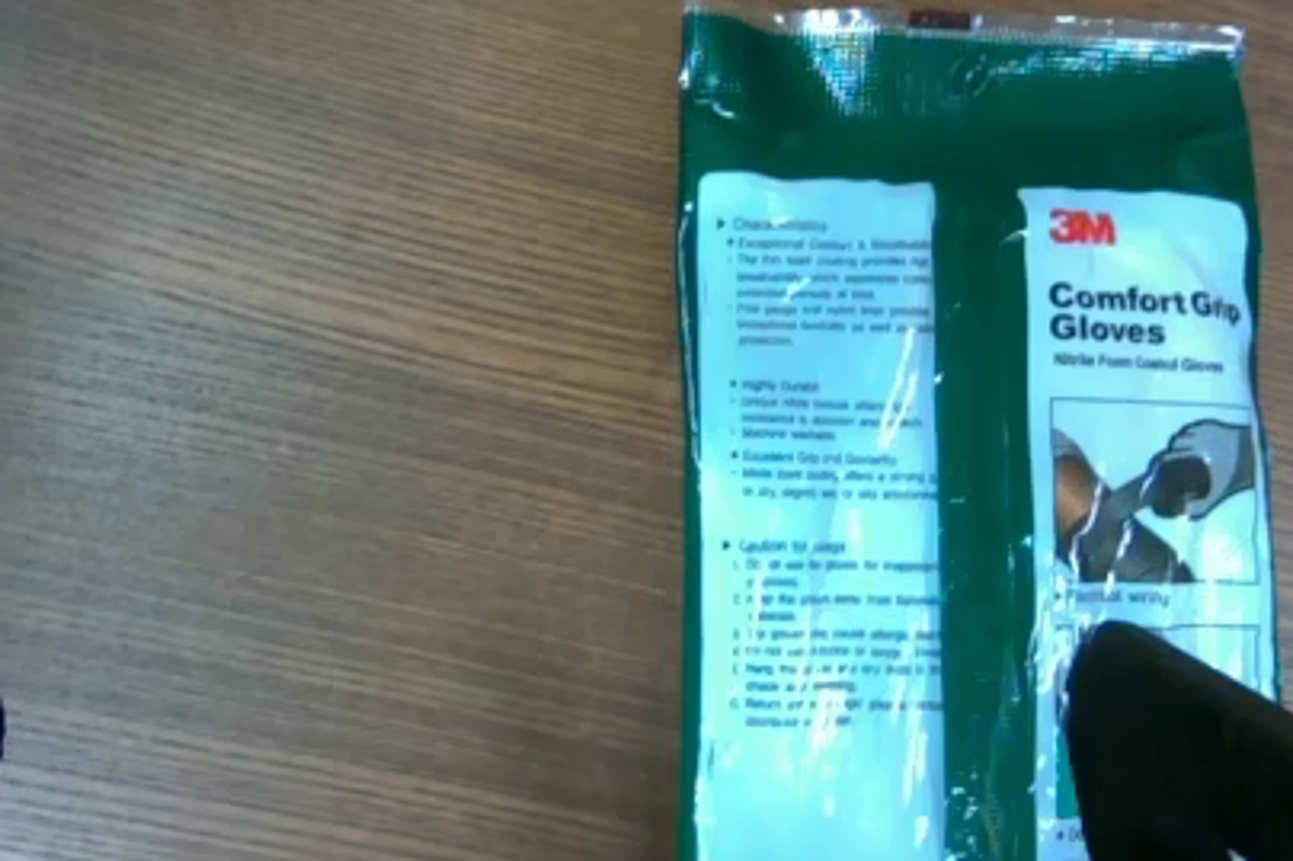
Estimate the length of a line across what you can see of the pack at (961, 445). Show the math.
True size ≈ 12.8 cm
Opposite edges: (690, 447), (1263, 444)
Apparent size = √((1263 - 690)² + (447 - 444)²) = 573 px
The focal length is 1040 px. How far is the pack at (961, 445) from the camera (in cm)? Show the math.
Distance = focal length · true size / apparent size = 1040 · 12.8 / 573 = 23.2 cm
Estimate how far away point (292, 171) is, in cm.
23.7
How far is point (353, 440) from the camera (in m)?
0.230
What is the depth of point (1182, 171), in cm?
24.0
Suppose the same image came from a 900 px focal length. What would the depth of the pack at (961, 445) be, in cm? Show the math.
Distance = focal length · true size / apparent size = 900 · 12.8 / 573 = 20.1 cm
